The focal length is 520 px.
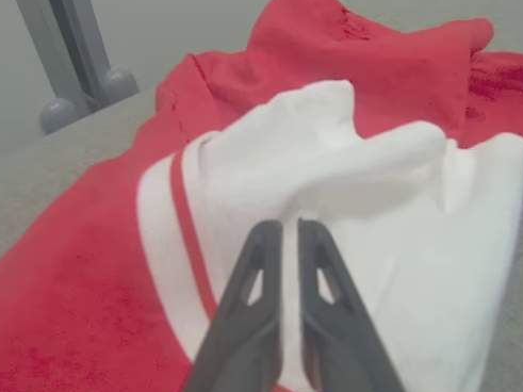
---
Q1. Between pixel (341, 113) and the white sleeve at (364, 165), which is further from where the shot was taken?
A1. Pixel (341, 113) lies farther out.

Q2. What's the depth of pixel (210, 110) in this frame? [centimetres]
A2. The camera is 25.3 cm from pixel (210, 110).

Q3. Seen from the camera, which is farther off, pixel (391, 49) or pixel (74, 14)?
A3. Pixel (74, 14) is the more distant one.

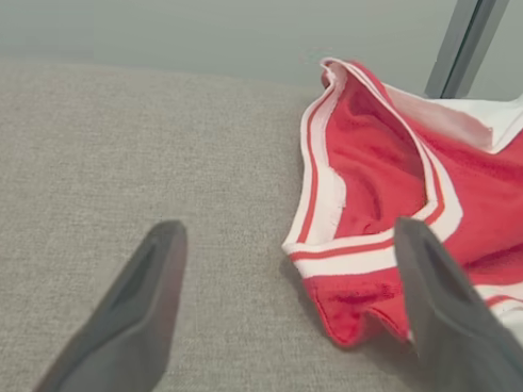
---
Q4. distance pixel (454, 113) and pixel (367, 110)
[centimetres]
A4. Around 5.3 cm.

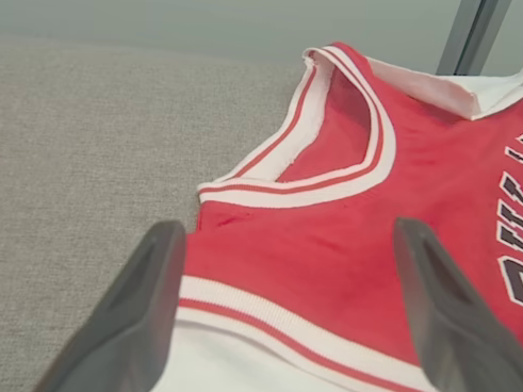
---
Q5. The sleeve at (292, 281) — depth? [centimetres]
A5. That's 19.9 cm.

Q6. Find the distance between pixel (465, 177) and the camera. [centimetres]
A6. Its depth is about 25.5 cm.

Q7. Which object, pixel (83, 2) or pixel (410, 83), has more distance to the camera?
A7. Pixel (83, 2), it's more distant.

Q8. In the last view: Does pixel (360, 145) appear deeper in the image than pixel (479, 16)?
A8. No

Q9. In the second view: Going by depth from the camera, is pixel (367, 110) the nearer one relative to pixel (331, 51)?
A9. Yes

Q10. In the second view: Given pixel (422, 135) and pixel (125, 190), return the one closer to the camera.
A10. Pixel (125, 190) is the nearer one.

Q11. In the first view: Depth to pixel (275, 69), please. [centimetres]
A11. I'd say 26.9 cm.

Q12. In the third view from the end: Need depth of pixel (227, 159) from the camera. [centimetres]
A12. 16.7 cm.

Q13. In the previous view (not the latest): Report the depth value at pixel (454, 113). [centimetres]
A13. It's 30.6 cm away.

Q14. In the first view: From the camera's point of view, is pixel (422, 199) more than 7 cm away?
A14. Yes

